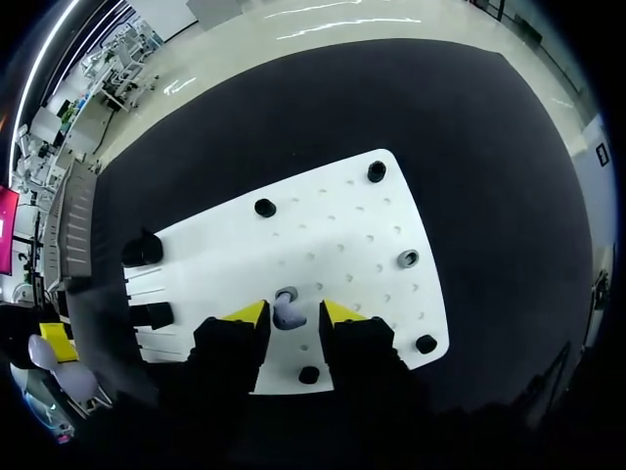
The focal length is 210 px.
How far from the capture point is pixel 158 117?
1.468m

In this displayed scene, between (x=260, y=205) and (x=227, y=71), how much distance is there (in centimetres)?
194.3

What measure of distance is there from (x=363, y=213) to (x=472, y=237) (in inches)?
3.60

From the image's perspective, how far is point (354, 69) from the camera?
16.8cm

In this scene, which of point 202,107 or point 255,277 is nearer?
point 255,277

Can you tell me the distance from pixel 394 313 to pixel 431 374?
0.224ft

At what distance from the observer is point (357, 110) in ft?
0.511

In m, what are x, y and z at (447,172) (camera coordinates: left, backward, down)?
(-0.115, -0.129, -0.044)

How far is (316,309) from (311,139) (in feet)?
0.425

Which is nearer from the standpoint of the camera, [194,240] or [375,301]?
[375,301]

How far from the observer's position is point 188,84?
1478 millimetres

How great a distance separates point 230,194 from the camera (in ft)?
0.539

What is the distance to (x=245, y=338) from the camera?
8.5 cm

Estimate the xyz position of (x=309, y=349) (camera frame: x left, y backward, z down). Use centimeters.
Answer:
(-0.6, -12.3, 8.1)

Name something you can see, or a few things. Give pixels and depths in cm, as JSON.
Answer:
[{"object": "pale earbud", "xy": [287, 308], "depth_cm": 10.4}]

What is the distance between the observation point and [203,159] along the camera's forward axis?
181mm

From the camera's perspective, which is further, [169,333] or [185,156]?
[185,156]

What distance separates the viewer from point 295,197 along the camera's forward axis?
0.477 feet
